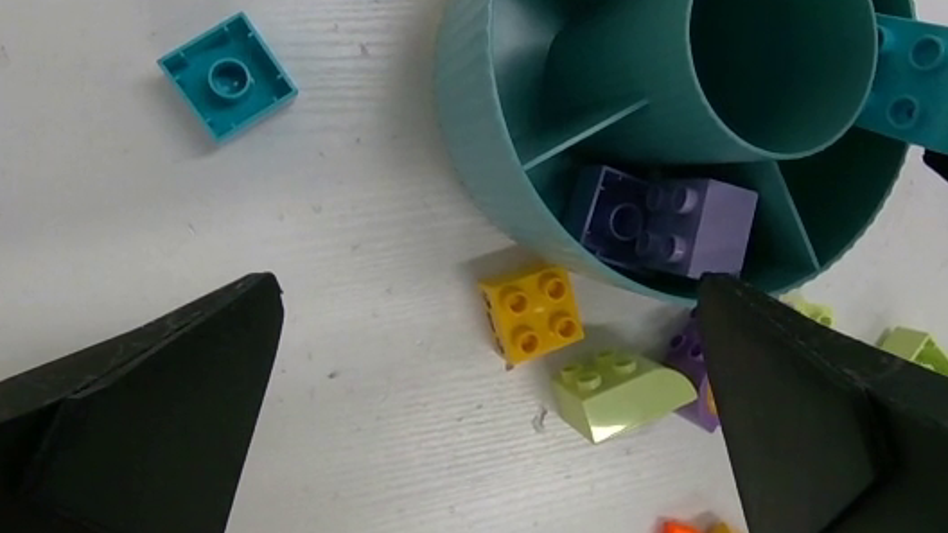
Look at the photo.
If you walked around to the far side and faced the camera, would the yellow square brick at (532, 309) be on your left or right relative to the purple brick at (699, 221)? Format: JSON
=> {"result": "right"}
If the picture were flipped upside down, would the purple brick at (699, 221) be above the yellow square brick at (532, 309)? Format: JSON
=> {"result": "no"}
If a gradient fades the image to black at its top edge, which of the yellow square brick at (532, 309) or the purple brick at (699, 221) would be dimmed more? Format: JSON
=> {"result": "the purple brick"}
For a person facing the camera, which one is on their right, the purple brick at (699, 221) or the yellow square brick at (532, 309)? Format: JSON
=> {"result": "the yellow square brick"}
